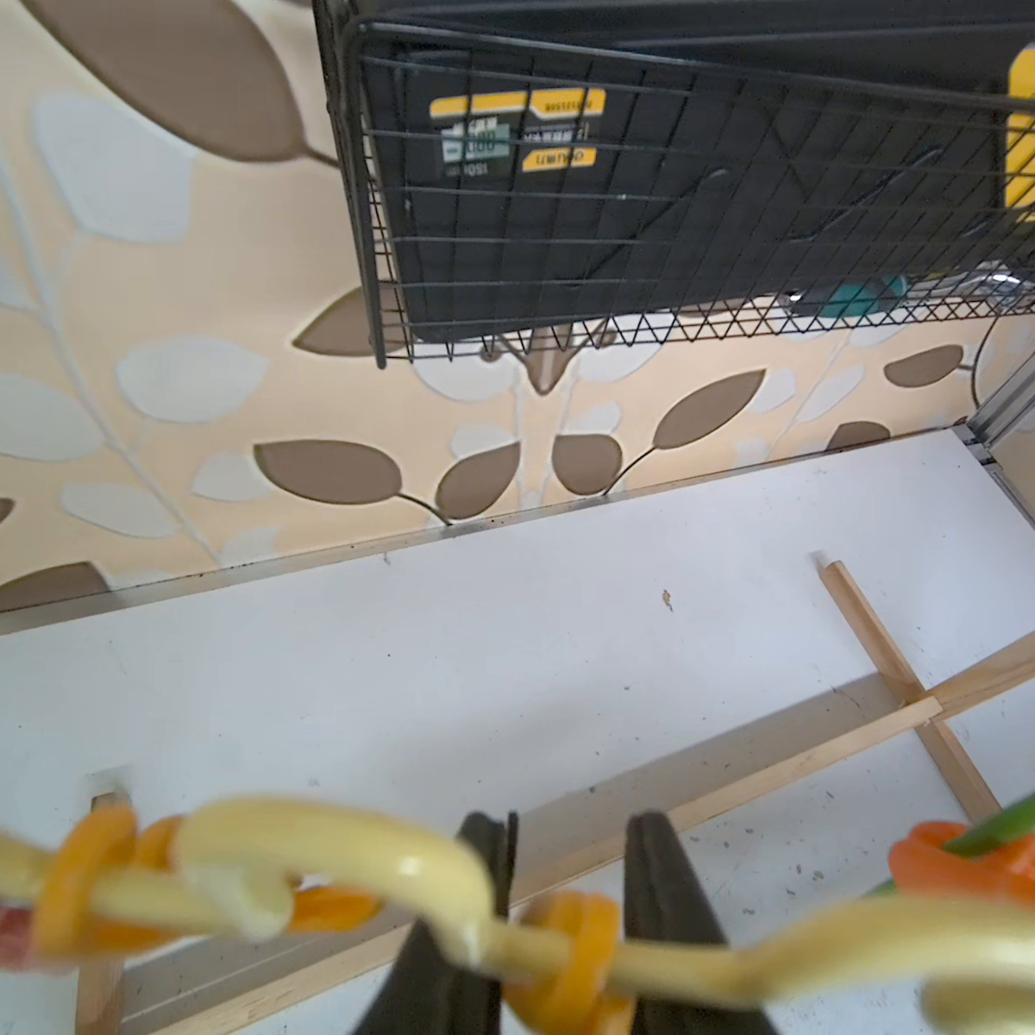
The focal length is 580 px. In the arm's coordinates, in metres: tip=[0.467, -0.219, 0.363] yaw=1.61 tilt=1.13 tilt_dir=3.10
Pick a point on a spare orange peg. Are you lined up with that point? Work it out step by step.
Spare orange peg: pixel (592, 1001)
Spot straight below the gripper: (484, 951)
Offset right in the picture ≈ -0.001 m
Offset up in the picture ≈ -0.019 m
Picture right, in the arm's axes = (cos(yaw), sin(yaw)) = (cos(1.61), sin(1.61)) = (-0.039, 0.999)
Picture up, in the arm's axes = (-sin(yaw), cos(yaw)) = (-0.999, -0.039)
Move = offset right · picture right + offset up · picture up = -0.001 · (-0.039, 0.999) + (-0.019) · (-0.999, -0.039) = (0.019, 0.000) m
Goal = tip + move = (0.467, -0.219) + (0.019, 0.000) = (0.486, -0.219) m
Length of the move = √(0.019² + 0.000²) = 0.019 m
Lined up (within 0.02 m)? 0.019 < 0.02, so yes
